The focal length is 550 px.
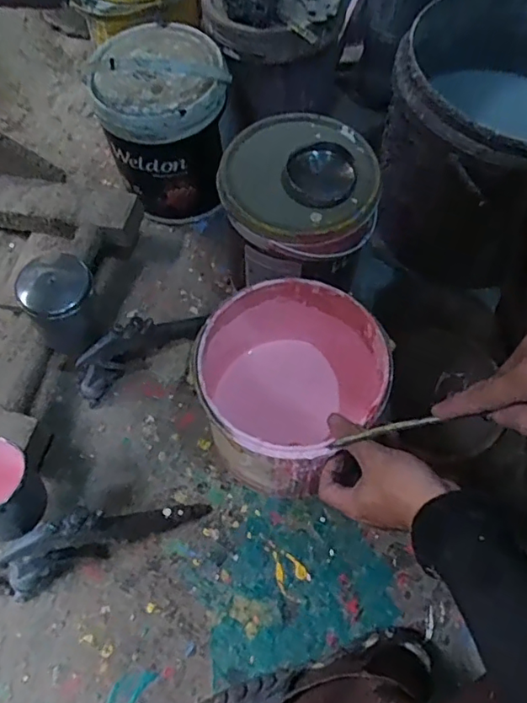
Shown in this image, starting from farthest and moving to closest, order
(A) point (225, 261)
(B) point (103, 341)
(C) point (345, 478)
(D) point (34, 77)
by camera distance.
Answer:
1. (D) point (34, 77)
2. (A) point (225, 261)
3. (B) point (103, 341)
4. (C) point (345, 478)

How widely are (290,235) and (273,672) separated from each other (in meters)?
0.45

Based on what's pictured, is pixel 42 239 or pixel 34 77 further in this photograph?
pixel 34 77

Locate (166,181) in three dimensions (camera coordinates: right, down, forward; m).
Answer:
(-0.134, -0.235, 0.759)

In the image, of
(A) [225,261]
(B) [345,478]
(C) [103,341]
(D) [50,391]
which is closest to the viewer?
(B) [345,478]

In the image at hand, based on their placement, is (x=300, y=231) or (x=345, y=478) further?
(x=300, y=231)

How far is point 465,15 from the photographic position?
66.8 centimetres

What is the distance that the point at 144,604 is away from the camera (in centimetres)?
59.1

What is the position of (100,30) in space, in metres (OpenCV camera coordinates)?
(-0.242, -0.476, 0.815)

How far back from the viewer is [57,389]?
0.71 metres

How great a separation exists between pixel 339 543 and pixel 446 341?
295 mm

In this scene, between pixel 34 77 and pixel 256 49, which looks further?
pixel 34 77

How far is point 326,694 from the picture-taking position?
433 millimetres

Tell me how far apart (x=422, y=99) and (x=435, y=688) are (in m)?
0.58

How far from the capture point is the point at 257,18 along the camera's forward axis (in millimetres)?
685

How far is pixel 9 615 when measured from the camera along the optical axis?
591mm

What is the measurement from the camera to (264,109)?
30.44 inches

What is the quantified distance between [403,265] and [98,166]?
0.51 metres

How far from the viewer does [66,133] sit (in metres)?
0.92

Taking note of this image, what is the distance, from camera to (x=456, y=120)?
55.2 centimetres

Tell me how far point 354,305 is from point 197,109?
1.073ft

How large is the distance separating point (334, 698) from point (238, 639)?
17.2 centimetres

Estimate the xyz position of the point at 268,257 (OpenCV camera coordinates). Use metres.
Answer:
(0.006, -0.107, 0.624)
